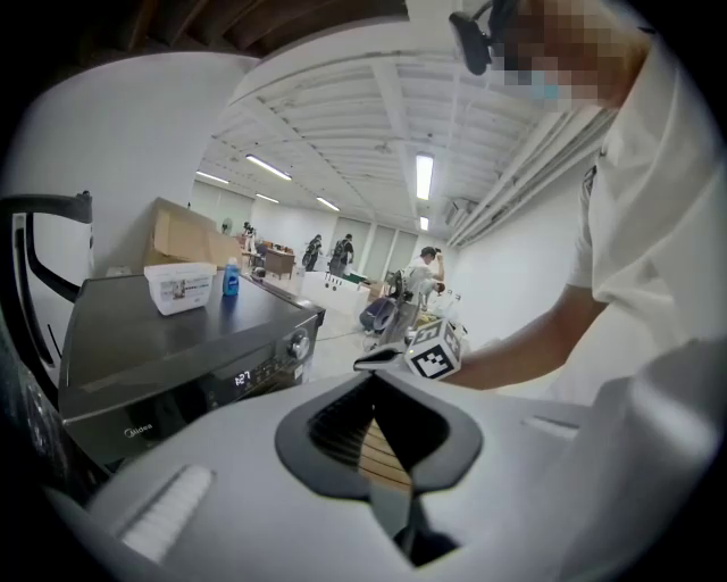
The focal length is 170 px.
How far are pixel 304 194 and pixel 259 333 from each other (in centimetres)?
533.3

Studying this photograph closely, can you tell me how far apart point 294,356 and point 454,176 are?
2974 millimetres

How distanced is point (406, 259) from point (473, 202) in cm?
255.7

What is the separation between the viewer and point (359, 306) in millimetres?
3657

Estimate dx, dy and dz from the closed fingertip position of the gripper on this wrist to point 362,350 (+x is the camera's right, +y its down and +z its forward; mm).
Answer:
(-70, 891, 2393)

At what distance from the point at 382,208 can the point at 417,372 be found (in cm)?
503.5

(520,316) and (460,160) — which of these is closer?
(520,316)

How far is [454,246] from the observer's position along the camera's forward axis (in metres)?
4.787

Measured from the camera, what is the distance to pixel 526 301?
4.199ft

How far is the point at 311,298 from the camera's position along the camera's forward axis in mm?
3691

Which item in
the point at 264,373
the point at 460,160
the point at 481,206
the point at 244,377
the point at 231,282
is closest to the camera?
the point at 244,377

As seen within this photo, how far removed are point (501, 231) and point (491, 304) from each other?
1.272 metres

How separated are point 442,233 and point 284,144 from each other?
4.459m

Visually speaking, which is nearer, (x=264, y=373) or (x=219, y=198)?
(x=264, y=373)

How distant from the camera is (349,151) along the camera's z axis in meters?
2.319

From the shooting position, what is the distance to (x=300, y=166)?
3136 mm

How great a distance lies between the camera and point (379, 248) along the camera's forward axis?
5.049 meters

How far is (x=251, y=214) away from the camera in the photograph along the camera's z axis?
476.3 centimetres

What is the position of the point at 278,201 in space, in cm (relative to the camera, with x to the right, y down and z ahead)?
(-268.9, -264.6, 457.3)

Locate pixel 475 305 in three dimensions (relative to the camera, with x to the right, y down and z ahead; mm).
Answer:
(1860, 290, 2655)

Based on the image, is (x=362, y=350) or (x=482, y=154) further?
(x=362, y=350)

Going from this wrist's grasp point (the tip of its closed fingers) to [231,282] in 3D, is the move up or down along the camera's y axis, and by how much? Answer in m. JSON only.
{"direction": "up", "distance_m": 0.071}

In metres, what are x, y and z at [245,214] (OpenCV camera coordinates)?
(-3.902, -2.392, 4.604)

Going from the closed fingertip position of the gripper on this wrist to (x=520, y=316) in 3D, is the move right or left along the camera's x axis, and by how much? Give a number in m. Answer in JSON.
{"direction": "right", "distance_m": 1.469}

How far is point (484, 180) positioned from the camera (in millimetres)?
1916

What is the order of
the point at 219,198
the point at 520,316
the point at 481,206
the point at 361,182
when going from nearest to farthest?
the point at 520,316 → the point at 481,206 → the point at 361,182 → the point at 219,198

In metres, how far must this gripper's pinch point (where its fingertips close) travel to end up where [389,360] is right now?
0.250
